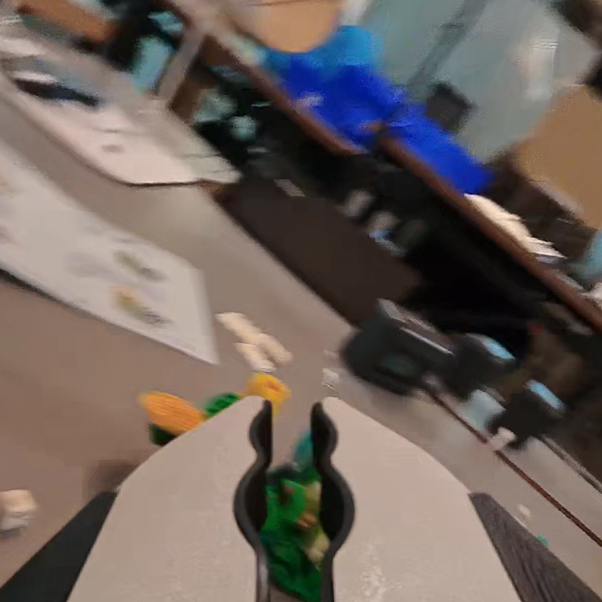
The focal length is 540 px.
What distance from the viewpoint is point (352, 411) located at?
11.6 cm

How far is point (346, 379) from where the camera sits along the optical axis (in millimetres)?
449

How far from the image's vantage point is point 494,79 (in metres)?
3.856

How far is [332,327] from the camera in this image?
0.531 meters

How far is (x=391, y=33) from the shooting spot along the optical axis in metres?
4.086

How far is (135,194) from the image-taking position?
498 millimetres

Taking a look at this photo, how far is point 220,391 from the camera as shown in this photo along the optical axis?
31.3cm

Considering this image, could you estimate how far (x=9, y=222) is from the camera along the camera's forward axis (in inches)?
12.37
